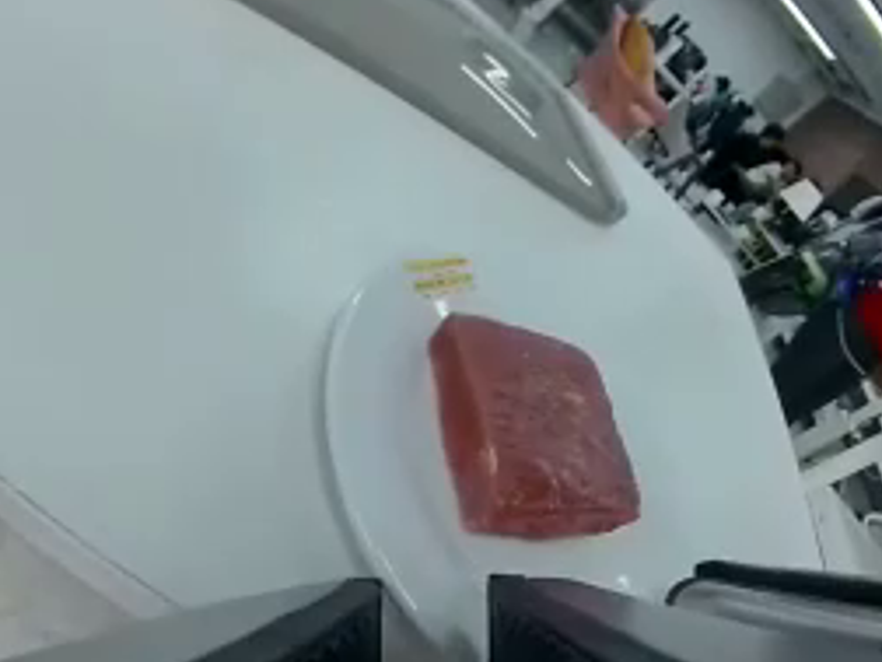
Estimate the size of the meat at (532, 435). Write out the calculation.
Actual span ~ 6.3 cm
Endpoints: (504, 323), (558, 538)
Apparent span = sqrt((558 - 504)**2 + (538 - 323)**2) = 222 px
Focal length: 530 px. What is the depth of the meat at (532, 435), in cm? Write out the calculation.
Distance = focal length * actual span / apparent span = 530 * 6.3 / 222 = 15.0 cm
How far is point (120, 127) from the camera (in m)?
0.138
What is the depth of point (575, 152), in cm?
40.4
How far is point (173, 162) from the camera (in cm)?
14.4
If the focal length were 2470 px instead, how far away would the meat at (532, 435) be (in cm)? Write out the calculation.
Distance = focal length * actual span / apparent span = 2470 * 6.3 / 222 = 70.1 cm
